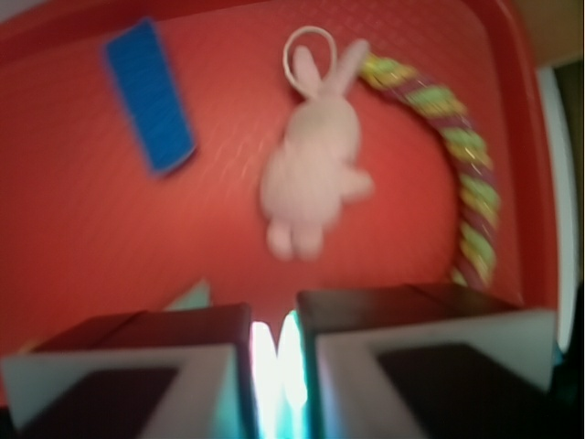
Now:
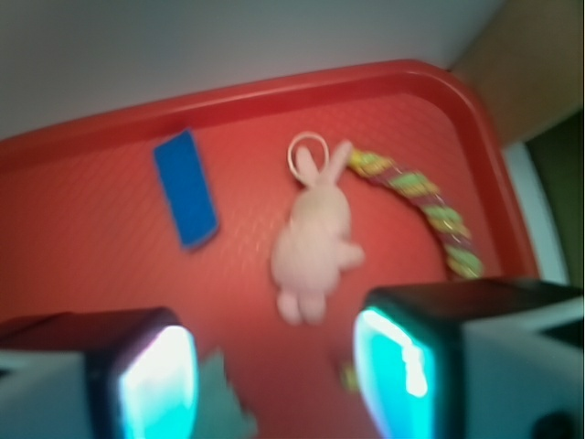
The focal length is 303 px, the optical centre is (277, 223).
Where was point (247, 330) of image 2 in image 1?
[232, 267]
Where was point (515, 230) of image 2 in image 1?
[540, 163]
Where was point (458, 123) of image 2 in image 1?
[490, 30]
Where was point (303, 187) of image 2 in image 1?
[303, 100]
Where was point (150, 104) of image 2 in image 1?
out of view
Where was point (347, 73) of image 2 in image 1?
out of view
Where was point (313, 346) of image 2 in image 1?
[306, 284]
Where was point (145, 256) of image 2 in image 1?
[109, 183]
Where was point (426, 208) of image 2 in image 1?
[447, 131]
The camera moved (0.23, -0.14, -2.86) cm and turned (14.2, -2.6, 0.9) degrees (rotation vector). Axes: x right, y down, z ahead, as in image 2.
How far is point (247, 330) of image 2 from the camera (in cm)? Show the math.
Same point in image 1: (232, 267)
Lens distortion: small
With the camera's turn undone = (232, 267) rotated by (-14.2, 2.6, -0.9) degrees = (245, 348)
Shift in y = 348 - 330 = 18 px
Pixels from centre = 348 - 223 = 125 px
Depth = (focal length * move down - pixels from centre * move ahead) / shift = (303 * (-0.14) - 125 * (-2.86)) / 18 = (-42.42 - (-357.5)) / 18 = 315.08 / 18 = 17.5 cm
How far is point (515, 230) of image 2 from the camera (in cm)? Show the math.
Same point in image 1: (540, 163)
Lens distortion: too large to triangulate
Depth by eye: about 17.9 cm
